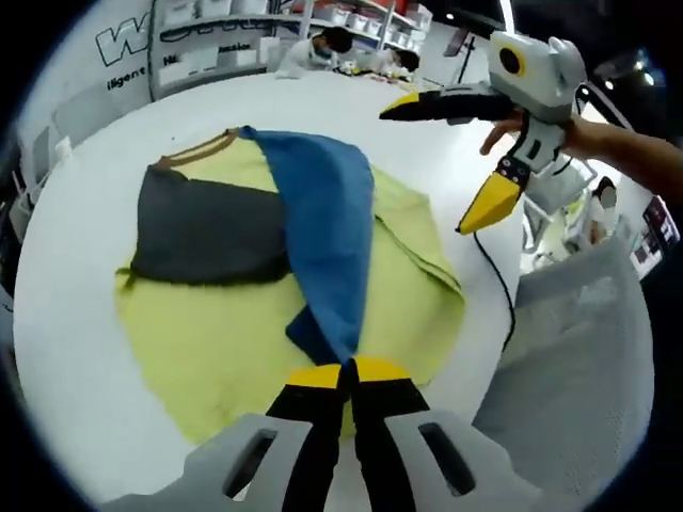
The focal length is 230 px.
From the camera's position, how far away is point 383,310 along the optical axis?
0.179 meters

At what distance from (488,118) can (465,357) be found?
0.755 feet

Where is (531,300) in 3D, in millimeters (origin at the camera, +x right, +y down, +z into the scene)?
(242, 59, 217)

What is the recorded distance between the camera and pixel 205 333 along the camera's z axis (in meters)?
0.135

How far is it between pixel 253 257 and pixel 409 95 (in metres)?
0.219

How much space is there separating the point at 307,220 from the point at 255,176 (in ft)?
0.388

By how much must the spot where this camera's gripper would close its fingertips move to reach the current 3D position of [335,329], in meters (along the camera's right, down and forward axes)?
(-0.004, -0.003, 0.016)

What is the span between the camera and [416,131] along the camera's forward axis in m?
0.484

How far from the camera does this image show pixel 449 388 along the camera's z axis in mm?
147

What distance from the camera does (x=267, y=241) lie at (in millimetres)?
192

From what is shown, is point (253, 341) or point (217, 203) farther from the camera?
point (217, 203)

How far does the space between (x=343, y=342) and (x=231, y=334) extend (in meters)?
0.081

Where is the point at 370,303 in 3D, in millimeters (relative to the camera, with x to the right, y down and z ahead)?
(20, 39, 181)

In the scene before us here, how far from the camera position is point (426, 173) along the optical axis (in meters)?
0.344

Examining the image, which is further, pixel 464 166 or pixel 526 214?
pixel 526 214

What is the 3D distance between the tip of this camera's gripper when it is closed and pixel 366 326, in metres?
0.048

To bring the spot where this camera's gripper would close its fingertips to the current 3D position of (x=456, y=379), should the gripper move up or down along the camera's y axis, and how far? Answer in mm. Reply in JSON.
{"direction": "down", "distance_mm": 53}

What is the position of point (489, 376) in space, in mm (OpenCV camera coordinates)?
(133, 112, 157)

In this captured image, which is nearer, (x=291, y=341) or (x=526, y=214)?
(x=291, y=341)

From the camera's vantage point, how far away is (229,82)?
626 millimetres

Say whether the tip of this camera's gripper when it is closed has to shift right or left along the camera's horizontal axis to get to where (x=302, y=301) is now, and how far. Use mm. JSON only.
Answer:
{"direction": "left", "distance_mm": 31}

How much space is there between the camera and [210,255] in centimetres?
17.0

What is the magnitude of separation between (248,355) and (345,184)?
16.3 centimetres

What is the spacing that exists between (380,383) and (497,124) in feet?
0.869

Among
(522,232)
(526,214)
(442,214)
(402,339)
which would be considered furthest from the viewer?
(526,214)

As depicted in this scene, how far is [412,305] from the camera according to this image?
0.614 feet

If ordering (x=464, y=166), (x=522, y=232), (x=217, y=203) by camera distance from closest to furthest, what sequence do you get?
(x=217, y=203) → (x=522, y=232) → (x=464, y=166)
